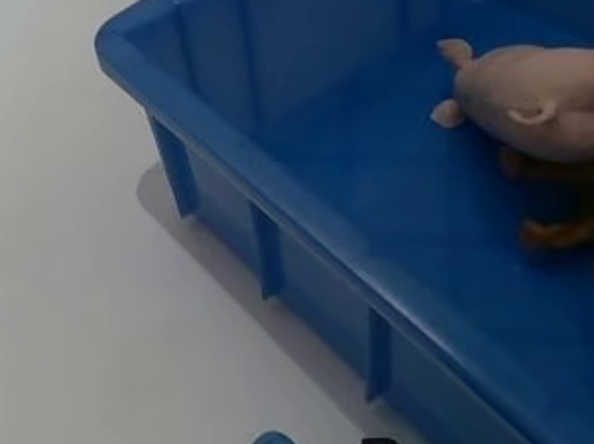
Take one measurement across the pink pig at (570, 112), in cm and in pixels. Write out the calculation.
True span ~ 3.0 cm
Opposite edges: (565, 162), (577, 47)
Span in the image = sqrt((577 - 565)**2 + (162 - 47)**2) = 116 px
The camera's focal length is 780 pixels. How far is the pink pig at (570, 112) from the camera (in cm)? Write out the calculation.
Depth = focal length * true span / span in the image = 780 * 3.0 / 116 = 20.2 cm
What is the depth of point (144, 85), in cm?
20.5
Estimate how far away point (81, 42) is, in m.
0.349
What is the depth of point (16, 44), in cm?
35.5
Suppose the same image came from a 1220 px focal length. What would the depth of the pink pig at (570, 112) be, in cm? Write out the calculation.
Depth = focal length * true span / span in the image = 1220 * 3.0 / 116 = 31.6 cm
